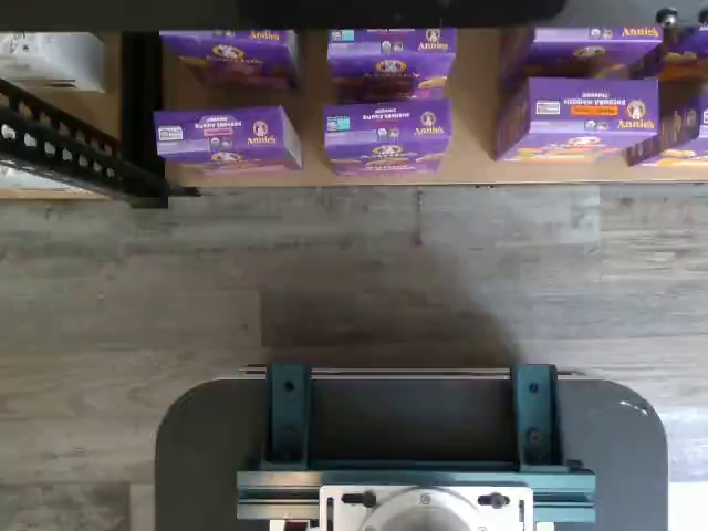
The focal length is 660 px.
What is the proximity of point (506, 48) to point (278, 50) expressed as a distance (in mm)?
303

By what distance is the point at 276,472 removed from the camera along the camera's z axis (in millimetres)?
612

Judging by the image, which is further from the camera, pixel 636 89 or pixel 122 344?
pixel 122 344

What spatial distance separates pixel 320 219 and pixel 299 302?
131mm

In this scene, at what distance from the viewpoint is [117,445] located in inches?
40.82

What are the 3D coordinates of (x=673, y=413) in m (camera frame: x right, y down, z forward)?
(0.464, 0.203, 1.006)

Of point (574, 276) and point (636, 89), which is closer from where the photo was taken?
point (636, 89)

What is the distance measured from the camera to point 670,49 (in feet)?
2.593

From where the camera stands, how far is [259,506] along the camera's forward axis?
0.618 metres

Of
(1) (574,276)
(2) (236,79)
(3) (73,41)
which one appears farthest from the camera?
(1) (574,276)

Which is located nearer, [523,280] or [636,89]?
[636,89]

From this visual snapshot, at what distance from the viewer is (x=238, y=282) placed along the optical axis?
1026 millimetres

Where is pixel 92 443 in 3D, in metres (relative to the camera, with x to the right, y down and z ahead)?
(-0.419, 0.256, 1.039)

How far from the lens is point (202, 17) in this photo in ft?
1.059

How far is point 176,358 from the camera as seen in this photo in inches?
40.59

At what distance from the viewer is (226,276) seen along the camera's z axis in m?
1.026

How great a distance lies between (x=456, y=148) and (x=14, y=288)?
0.707 meters

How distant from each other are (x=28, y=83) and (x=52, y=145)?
261 millimetres

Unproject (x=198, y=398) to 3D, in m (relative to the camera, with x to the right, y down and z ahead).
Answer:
(-0.168, 0.123, 0.680)

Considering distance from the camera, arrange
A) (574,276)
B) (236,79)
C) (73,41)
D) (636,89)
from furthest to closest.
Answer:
1. (574,276)
2. (236,79)
3. (73,41)
4. (636,89)

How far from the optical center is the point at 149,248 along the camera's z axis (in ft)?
3.383

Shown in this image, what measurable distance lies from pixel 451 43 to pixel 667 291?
0.529 m

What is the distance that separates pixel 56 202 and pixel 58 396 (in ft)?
0.981
